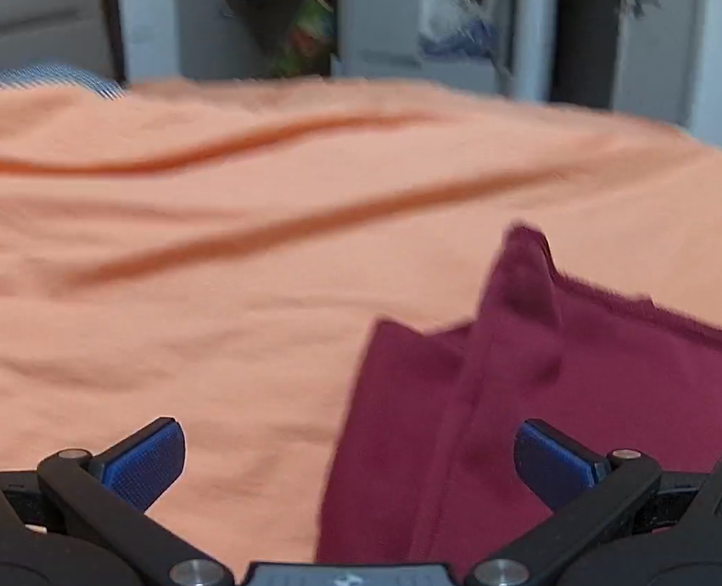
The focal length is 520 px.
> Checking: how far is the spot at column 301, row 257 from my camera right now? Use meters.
Estimated at 0.36 m.
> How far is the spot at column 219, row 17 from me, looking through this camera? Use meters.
About 2.91 m from the camera.
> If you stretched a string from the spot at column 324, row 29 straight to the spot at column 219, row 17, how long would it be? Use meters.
Just about 0.72 m.
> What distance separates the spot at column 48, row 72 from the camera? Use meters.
Roughly 1.41 m.
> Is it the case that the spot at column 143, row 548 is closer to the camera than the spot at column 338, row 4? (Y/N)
Y.
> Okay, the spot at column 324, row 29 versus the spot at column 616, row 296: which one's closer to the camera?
Pretty sure it's the spot at column 616, row 296.
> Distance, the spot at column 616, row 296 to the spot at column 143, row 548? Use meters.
About 0.28 m, straight-line.
